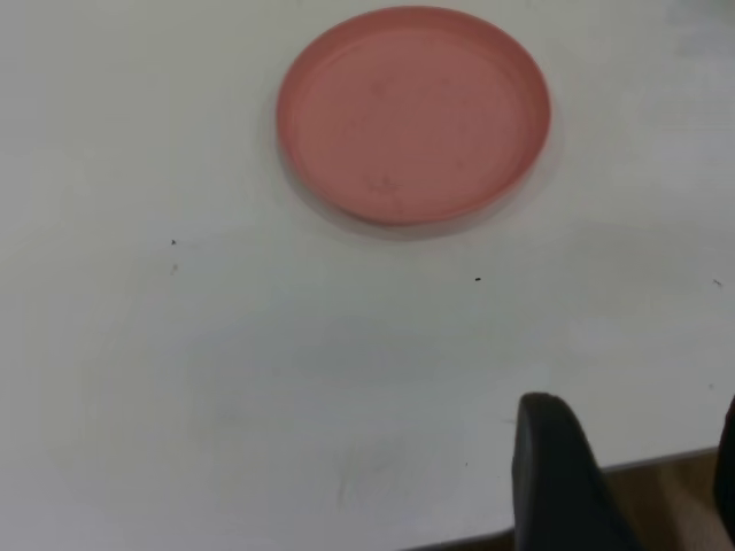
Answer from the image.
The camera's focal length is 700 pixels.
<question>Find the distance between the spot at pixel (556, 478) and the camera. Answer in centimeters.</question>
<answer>9.6cm</answer>
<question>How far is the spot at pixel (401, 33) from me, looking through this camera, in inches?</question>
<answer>21.8in</answer>
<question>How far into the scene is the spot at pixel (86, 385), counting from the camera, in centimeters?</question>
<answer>44.7cm</answer>
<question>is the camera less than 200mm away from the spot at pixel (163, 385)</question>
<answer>nope</answer>
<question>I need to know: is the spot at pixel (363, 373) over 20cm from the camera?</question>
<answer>yep</answer>
